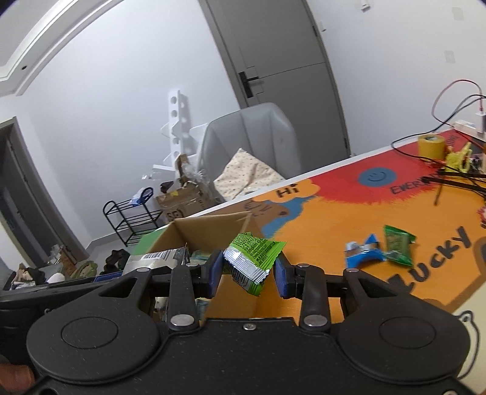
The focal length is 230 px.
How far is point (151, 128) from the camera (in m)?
1.88
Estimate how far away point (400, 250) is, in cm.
25.7
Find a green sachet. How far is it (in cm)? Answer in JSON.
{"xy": [253, 258], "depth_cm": 12.7}
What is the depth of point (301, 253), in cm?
36.7
